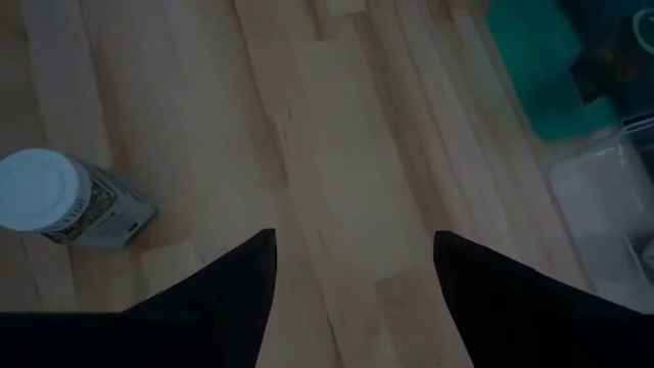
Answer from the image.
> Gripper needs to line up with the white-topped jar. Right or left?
Left
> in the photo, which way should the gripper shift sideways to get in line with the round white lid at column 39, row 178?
Left
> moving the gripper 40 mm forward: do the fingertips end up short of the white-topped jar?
Yes
